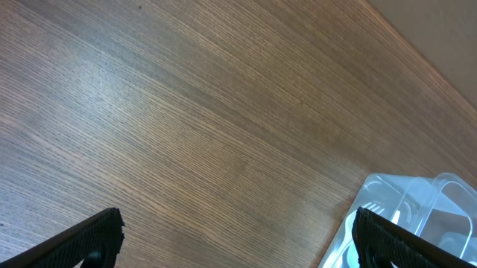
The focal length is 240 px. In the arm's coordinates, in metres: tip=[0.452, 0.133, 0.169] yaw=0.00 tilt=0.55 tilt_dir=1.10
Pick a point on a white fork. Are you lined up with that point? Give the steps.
White fork: pixel (335, 256)
Spot straight below the gripper: (194, 168)
Offset right in the image ≈ 0.184 m
Offset up in the image ≈ -0.119 m
Image right, in the arm's axes = (cos(yaw), sin(yaw)) = (cos(0.00), sin(0.00)) = (1.000, 0.000)
Image up, in the arm's axes = (-sin(yaw), cos(yaw)) = (0.000, 1.000)
Move = offset right · image right + offset up · image up = 0.184 · (1.000, 0.000) + (-0.119) · (0.000, 1.000) = (0.184, -0.119) m
New position = tip + move = (0.452, 0.133) + (0.184, -0.119) = (0.636, 0.014) m
Length of the move = √(0.184² + (-0.119)²) = 0.219 m
Lined up (within 0.02 m)? 0.219 ≥ 0.02, so no
